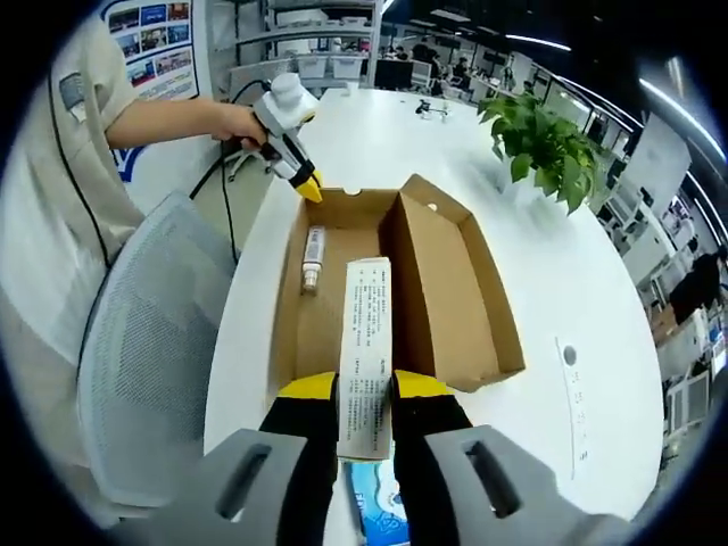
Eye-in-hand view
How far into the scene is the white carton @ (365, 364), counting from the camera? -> 118mm
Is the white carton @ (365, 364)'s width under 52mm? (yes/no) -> yes
